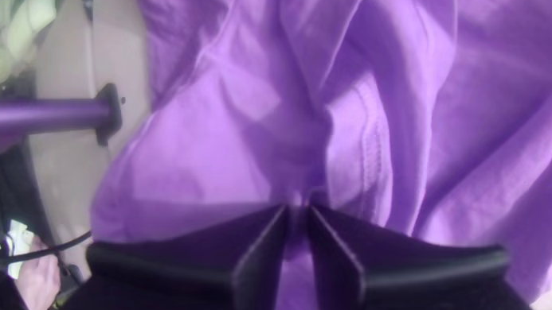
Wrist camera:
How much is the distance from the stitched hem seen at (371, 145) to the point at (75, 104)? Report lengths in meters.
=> Approx. 0.228 meters.
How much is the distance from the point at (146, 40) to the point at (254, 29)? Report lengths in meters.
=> Approx. 0.114 meters.
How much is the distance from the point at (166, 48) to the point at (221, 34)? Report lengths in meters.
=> Approx. 0.055 meters.
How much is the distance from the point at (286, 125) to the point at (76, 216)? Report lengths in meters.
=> Approx. 0.361 meters.
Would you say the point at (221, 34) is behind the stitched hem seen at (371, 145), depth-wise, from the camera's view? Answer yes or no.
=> Yes.
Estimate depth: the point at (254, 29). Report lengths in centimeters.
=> Approx. 13.4 centimeters.
